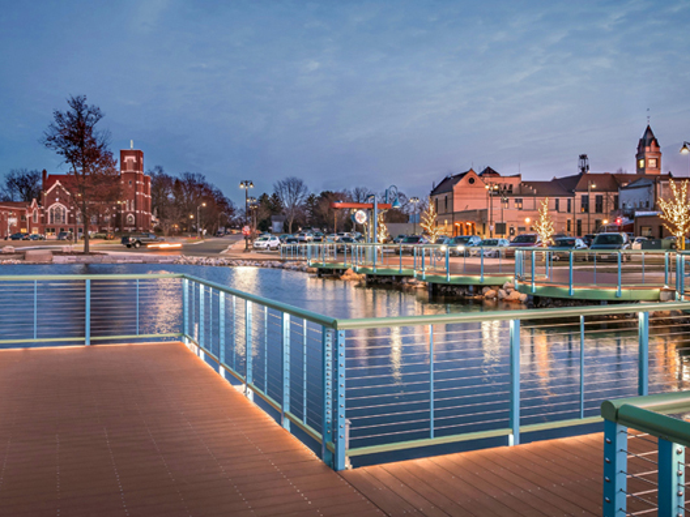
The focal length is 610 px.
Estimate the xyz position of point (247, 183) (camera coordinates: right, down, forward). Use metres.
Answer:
(-9.94, -7.65, 61.24)

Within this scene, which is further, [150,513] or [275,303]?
[275,303]

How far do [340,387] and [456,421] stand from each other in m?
5.43

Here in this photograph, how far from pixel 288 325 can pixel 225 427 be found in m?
1.08

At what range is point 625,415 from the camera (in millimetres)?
2055

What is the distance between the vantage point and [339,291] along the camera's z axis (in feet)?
89.0

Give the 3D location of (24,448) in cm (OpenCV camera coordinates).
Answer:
(-263, 156, 485)

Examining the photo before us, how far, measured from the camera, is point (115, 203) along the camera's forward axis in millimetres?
46087

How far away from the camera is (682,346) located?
1611 cm

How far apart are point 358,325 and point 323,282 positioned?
87.9 feet

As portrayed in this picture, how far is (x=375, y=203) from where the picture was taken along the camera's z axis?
33.5 metres

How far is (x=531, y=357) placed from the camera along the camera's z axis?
13681mm

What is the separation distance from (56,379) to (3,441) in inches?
92.4

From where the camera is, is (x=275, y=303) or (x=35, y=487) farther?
(x=275, y=303)

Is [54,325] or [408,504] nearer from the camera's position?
[408,504]

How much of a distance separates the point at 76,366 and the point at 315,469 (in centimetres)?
496

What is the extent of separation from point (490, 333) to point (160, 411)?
1231 centimetres

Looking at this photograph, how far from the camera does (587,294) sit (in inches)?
754

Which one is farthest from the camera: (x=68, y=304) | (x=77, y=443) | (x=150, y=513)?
(x=68, y=304)

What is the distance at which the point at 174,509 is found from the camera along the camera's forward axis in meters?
3.79

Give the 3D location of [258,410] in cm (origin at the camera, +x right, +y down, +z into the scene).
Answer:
(-88, 153, 607)

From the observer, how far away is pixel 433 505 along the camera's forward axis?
392cm

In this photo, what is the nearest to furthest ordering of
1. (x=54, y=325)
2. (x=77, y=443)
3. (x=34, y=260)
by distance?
(x=77, y=443) < (x=54, y=325) < (x=34, y=260)
